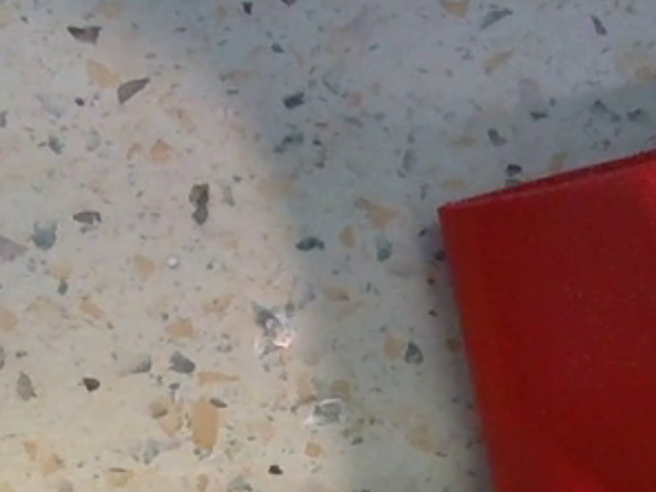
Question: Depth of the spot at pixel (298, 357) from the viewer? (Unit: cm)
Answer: Looks like 9.7 centimetres.

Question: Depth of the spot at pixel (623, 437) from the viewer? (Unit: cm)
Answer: Looks like 9.0 centimetres.

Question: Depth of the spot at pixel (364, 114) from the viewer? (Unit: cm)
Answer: Looks like 9.5 centimetres.

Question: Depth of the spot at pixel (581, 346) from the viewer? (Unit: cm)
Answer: Looks like 8.9 centimetres.

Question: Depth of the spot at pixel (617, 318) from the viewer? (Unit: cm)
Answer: Looks like 8.8 centimetres.

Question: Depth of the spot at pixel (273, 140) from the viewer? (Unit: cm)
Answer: Looks like 9.5 centimetres.

